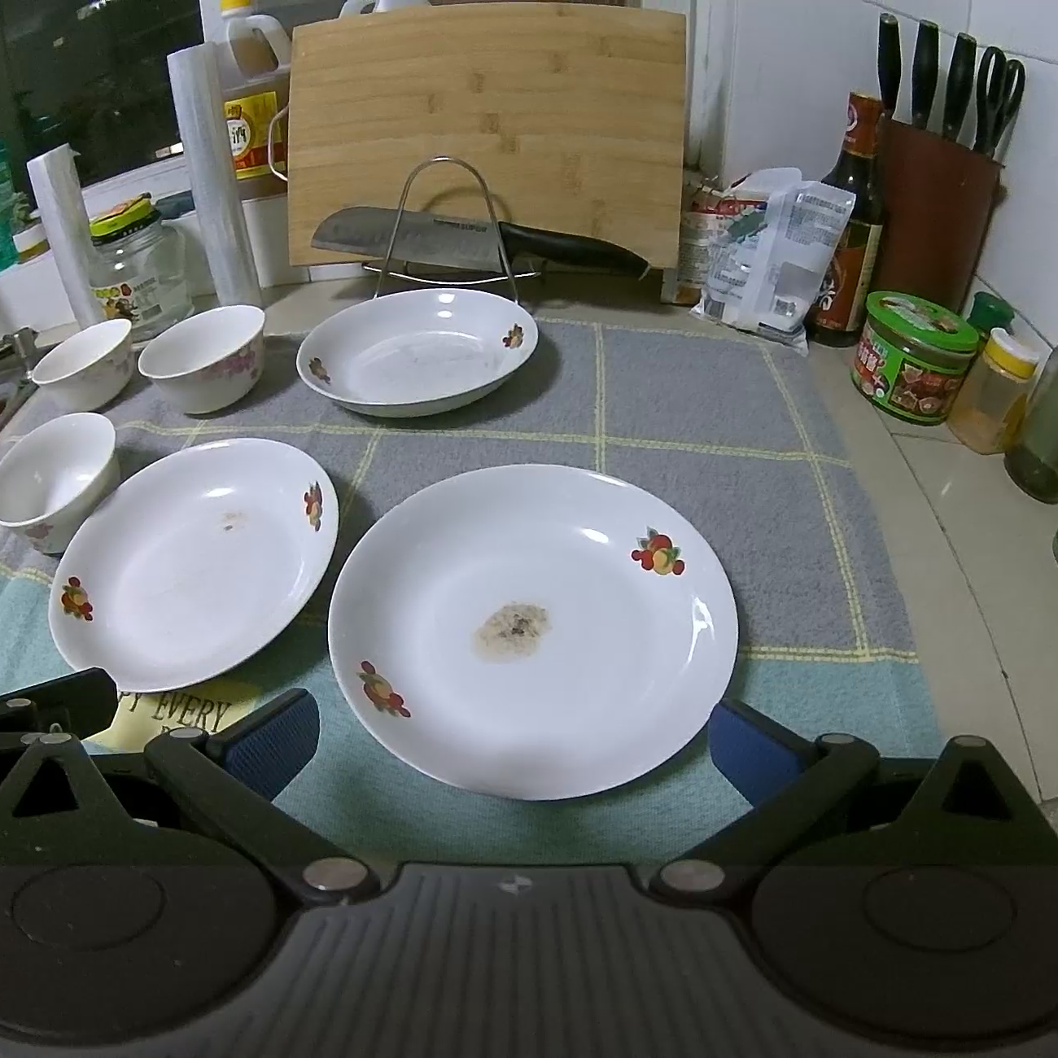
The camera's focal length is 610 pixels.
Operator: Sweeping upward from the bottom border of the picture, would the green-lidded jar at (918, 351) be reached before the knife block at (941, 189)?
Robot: yes
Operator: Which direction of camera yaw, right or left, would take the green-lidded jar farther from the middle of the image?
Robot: left
